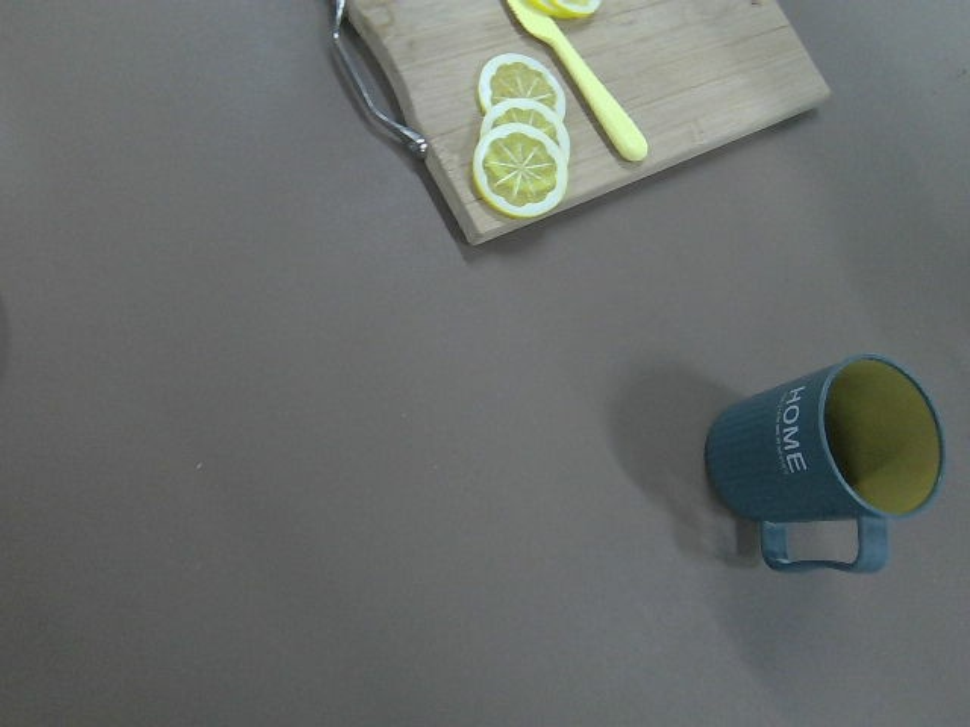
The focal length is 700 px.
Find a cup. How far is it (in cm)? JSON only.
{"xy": [840, 443], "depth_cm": 42.2}
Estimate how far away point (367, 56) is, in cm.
42.7
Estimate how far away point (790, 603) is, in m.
0.422
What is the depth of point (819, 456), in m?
0.342
